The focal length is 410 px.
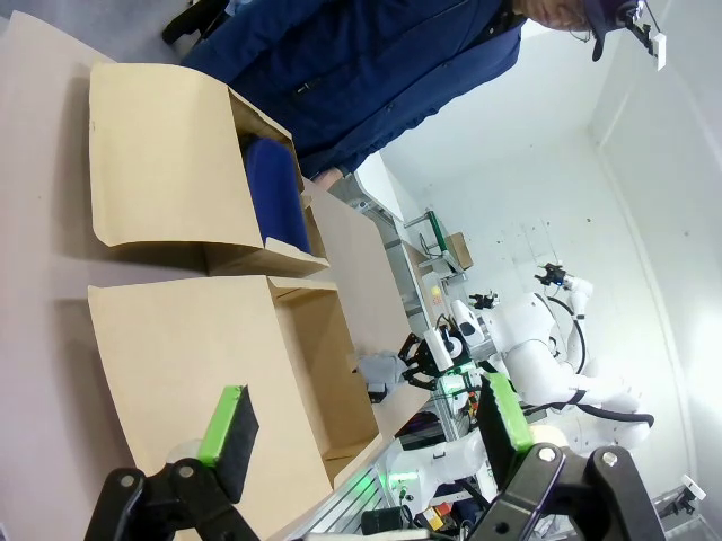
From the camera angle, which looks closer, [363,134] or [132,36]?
[363,134]

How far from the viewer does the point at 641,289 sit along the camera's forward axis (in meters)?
3.031

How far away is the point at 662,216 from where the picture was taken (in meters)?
2.740

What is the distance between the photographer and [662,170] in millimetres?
2579

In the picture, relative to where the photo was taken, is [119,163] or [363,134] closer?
[119,163]

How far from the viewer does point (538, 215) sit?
344.6 centimetres

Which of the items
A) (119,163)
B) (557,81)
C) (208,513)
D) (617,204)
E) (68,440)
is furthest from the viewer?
(617,204)

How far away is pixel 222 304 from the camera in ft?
1.196

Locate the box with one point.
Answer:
[328, 371]

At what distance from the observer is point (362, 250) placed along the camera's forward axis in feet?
3.516

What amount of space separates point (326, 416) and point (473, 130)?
3021 millimetres

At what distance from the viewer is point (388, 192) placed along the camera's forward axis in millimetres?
1772

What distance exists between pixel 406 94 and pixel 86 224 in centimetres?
62.4

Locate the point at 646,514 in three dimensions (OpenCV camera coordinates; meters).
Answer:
(0.063, 0.053, 0.063)

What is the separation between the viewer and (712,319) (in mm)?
2320

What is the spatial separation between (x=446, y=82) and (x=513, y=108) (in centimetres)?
264.8

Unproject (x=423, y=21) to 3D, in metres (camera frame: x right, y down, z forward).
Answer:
(0.108, -0.436, 0.602)

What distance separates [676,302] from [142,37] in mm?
4167
